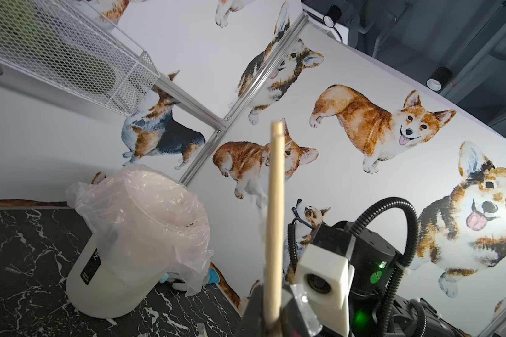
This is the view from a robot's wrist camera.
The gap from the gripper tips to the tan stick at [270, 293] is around 0.012 m.
